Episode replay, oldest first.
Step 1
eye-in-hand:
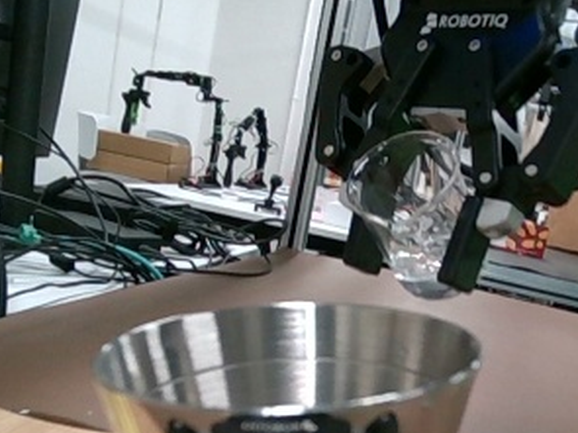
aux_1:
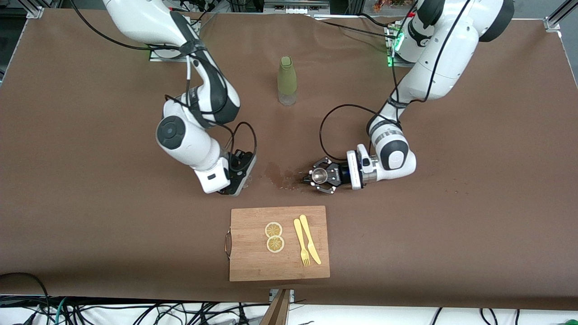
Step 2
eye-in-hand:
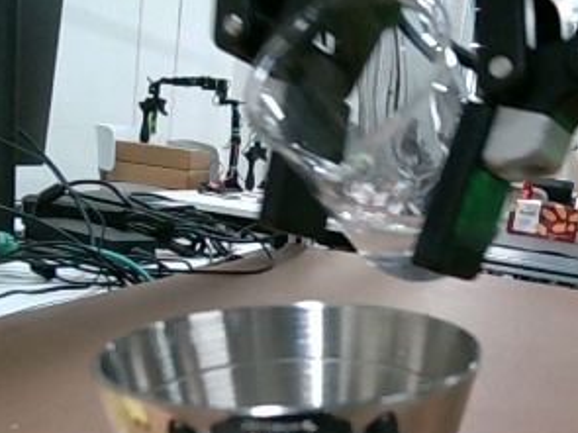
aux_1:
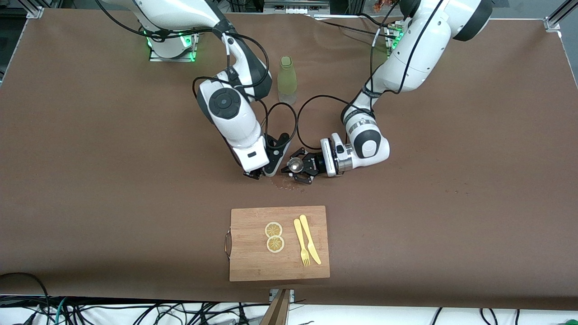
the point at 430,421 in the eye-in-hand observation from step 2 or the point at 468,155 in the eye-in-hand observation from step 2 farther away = point at 468,155 in the eye-in-hand observation from step 2
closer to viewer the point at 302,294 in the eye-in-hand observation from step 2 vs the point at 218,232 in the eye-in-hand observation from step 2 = point at 302,294 in the eye-in-hand observation from step 2
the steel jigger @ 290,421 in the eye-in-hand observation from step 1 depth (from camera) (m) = 0.068
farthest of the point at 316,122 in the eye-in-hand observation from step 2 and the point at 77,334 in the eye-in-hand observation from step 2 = point at 77,334 in the eye-in-hand observation from step 2
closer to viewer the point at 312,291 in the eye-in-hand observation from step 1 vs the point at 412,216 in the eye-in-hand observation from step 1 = point at 412,216 in the eye-in-hand observation from step 1
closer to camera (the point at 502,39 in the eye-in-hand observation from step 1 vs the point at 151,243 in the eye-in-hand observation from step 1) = point at 502,39 in the eye-in-hand observation from step 1
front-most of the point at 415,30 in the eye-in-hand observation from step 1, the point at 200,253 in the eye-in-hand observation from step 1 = point at 415,30 in the eye-in-hand observation from step 1
